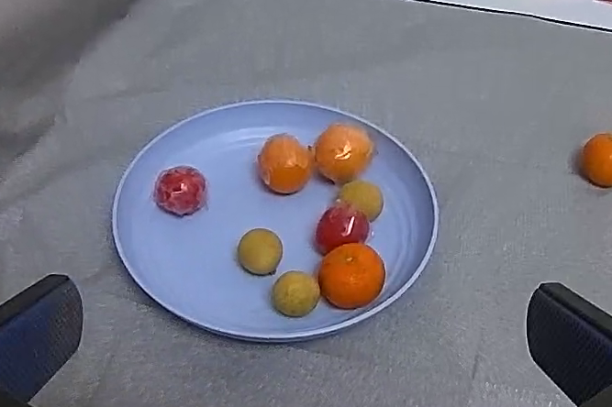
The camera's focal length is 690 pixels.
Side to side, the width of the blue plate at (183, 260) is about 0.20 meters.
